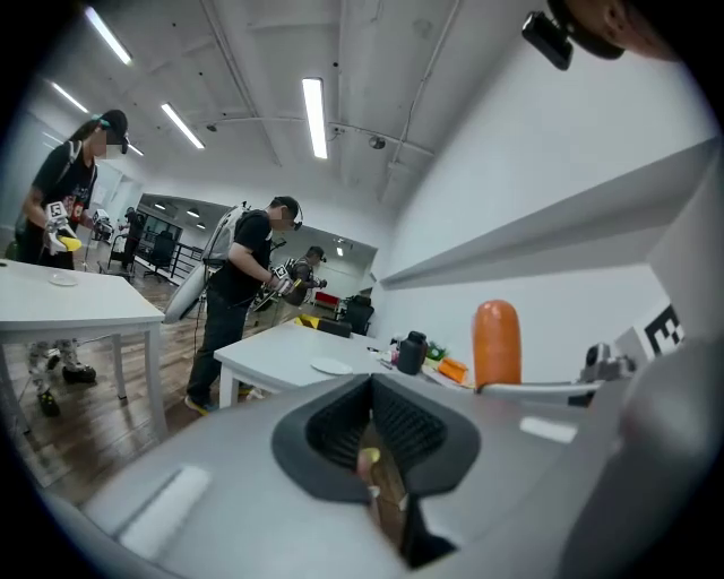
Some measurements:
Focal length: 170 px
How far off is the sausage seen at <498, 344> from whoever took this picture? about 0.12m
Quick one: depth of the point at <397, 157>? about 2.03m
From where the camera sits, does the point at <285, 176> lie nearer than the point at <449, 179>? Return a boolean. false
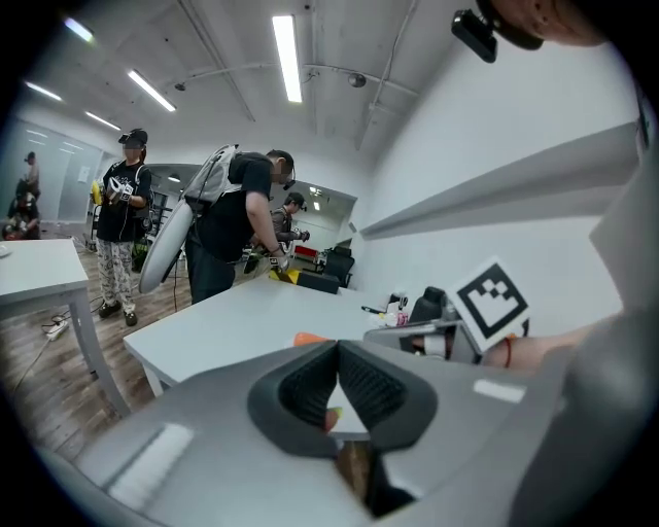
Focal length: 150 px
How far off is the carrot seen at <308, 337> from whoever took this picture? about 0.33m
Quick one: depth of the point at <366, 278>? about 2.09m
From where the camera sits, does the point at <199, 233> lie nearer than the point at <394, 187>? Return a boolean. true
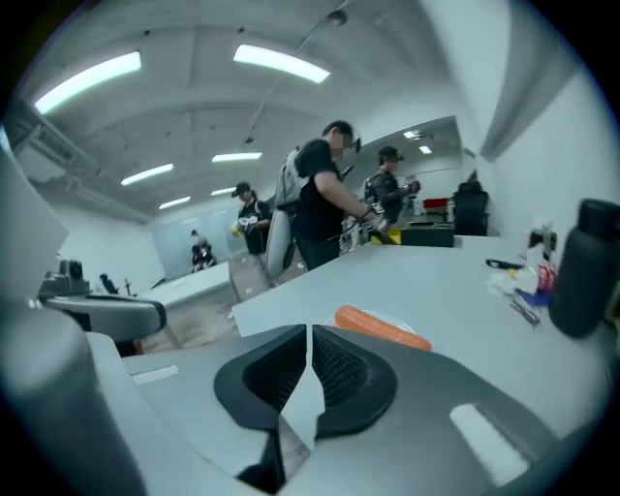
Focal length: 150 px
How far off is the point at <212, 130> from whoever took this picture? about 2.42m
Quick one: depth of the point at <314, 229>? about 0.80m
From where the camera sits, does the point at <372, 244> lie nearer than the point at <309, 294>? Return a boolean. false
